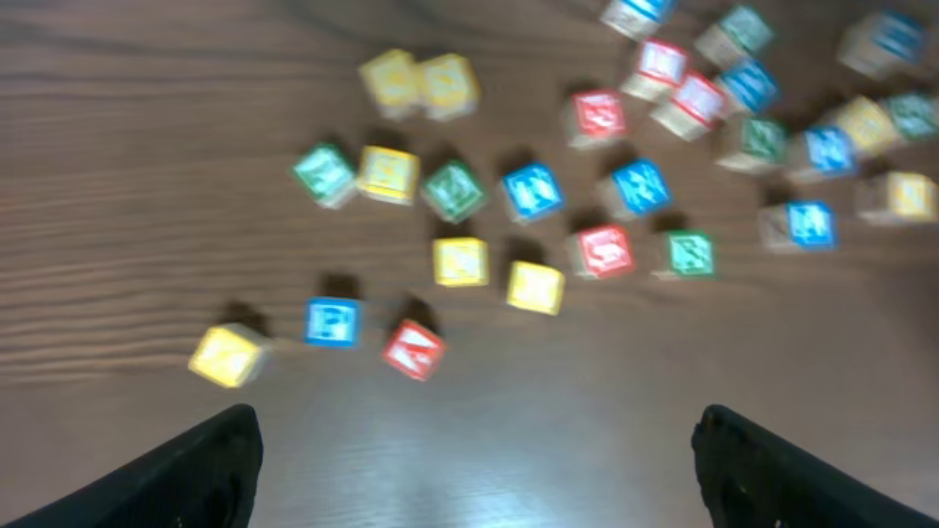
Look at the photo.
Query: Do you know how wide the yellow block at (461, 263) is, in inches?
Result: 1.4 inches.
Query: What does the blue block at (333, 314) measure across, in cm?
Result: 3.4 centimeters.
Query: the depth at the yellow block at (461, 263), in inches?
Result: 12.7 inches.
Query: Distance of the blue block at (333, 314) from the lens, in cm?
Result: 31.1 centimeters.
